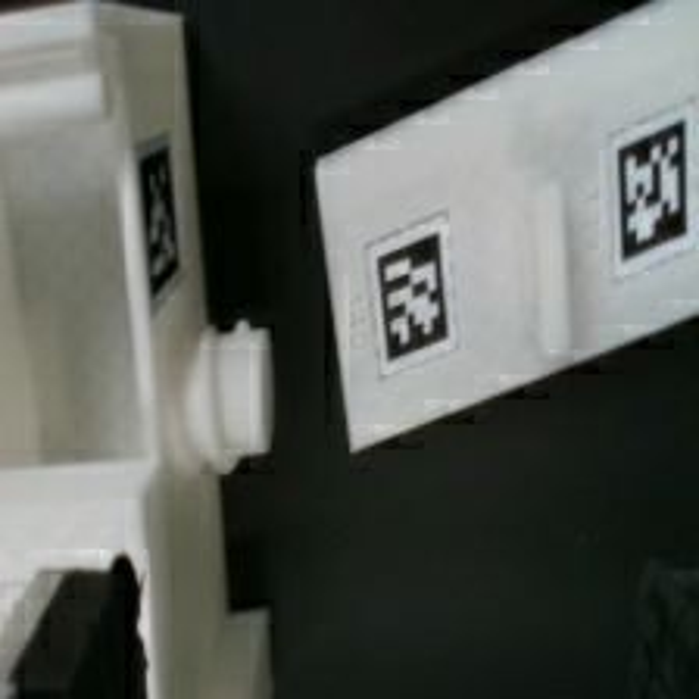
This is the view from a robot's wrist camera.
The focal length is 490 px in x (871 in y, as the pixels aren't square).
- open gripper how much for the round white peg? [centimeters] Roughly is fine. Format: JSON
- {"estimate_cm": 2}
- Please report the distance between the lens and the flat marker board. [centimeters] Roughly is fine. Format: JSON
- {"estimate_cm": 15}
